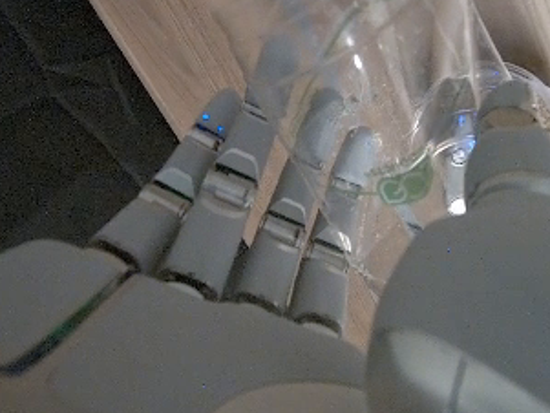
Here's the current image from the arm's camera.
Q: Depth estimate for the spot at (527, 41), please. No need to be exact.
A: 33 centimeters
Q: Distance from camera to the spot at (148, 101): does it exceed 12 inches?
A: yes
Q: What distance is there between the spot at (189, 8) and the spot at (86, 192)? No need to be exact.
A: 24 centimeters
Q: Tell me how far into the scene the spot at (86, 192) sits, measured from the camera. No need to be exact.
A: 51 centimeters
